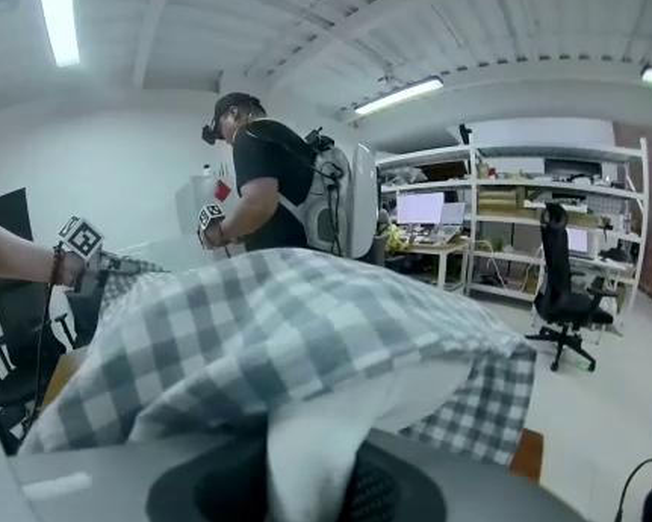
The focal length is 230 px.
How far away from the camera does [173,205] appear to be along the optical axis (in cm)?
200.0

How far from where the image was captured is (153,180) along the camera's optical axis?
1.867 metres

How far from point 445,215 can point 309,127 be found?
6.594ft

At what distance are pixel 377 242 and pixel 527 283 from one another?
180.7 centimetres

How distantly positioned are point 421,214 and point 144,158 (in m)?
2.897

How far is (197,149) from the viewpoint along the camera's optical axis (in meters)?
2.110

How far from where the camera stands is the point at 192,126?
2.058 m

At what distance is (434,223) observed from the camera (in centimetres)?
241.5

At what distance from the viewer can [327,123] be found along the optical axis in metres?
3.153

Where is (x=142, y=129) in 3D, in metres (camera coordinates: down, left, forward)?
(-1.340, 1.699, 1.749)

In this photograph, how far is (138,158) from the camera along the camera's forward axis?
175.3 cm

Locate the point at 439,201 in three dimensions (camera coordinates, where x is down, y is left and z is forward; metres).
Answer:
(-0.668, -1.230, 2.422)

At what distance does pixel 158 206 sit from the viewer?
190.8cm

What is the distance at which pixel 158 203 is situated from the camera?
6.251ft

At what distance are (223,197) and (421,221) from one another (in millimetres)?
2051

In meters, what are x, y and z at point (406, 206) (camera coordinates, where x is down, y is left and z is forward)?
(-0.664, -0.952, 2.724)
